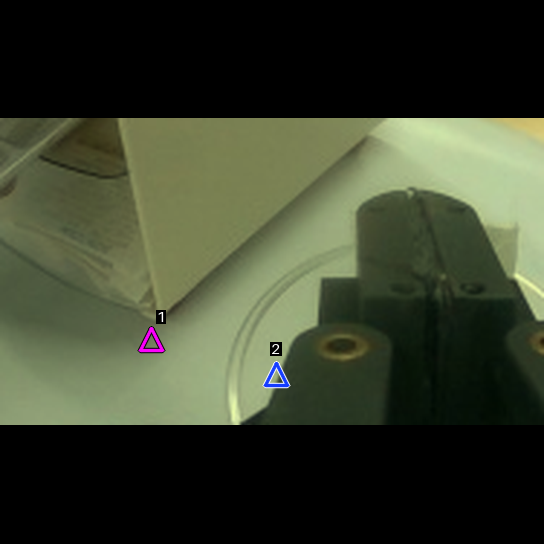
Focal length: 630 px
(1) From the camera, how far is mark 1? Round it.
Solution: 24 cm
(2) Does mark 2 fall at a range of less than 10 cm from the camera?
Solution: No
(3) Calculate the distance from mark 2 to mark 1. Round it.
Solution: 5 cm
